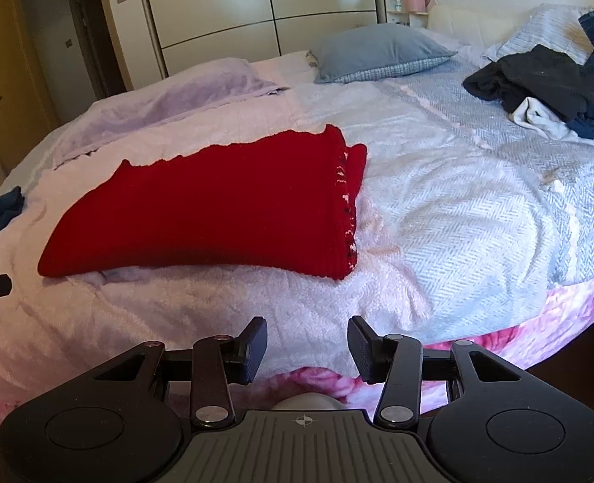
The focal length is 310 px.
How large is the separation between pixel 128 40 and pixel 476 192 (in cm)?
259.5

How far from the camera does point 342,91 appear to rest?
30.62 inches

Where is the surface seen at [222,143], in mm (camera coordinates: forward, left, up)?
(642, 159, 209)

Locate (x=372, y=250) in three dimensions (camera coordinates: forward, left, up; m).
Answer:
(0.322, -0.078, -0.010)

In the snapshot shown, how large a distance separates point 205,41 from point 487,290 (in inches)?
97.49

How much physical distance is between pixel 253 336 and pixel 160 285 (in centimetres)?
23.2

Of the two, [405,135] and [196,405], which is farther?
[405,135]

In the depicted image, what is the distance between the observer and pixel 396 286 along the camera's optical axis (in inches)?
11.60

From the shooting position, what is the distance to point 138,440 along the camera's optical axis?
4.5 cm

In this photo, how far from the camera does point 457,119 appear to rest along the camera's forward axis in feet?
1.84

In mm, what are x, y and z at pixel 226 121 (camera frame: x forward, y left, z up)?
(740, 176, 300)

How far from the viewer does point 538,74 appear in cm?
46.4

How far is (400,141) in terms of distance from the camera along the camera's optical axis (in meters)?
0.50

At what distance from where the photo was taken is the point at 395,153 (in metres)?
0.47

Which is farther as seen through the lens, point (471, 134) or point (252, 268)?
point (471, 134)

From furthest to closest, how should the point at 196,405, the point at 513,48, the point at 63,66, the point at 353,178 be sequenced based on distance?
the point at 63,66, the point at 513,48, the point at 353,178, the point at 196,405

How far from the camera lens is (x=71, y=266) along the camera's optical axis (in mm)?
321

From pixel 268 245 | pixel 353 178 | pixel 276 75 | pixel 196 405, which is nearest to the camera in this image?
pixel 196 405

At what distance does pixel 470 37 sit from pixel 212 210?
1468mm

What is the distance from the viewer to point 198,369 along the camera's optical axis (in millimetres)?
76

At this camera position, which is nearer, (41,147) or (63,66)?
(41,147)

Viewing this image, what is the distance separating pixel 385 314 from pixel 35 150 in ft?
4.72

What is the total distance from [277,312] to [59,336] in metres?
0.27
